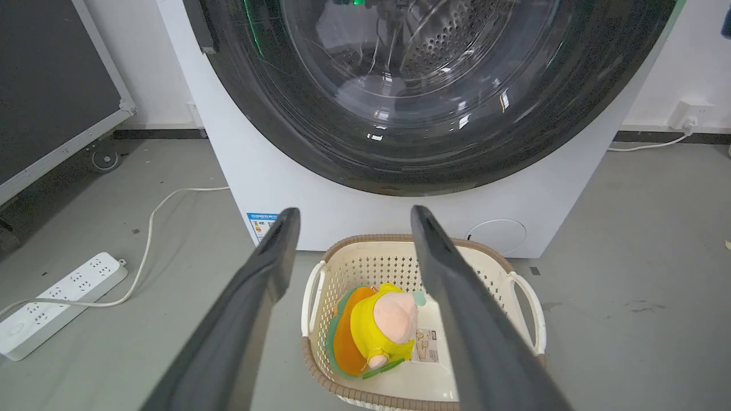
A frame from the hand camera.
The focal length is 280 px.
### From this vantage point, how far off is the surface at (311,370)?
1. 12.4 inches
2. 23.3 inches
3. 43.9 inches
1. 12.4 inches

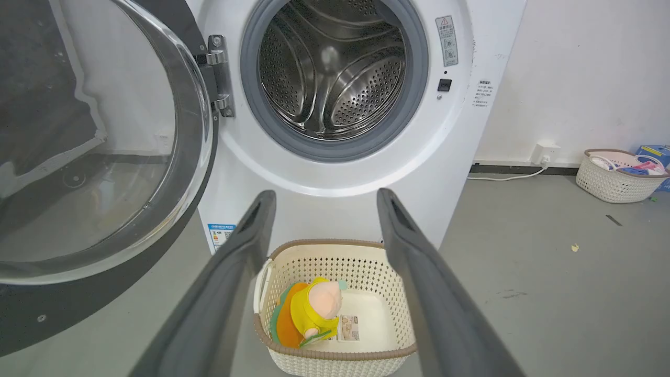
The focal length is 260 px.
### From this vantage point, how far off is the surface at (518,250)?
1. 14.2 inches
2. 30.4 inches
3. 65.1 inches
2. 30.4 inches

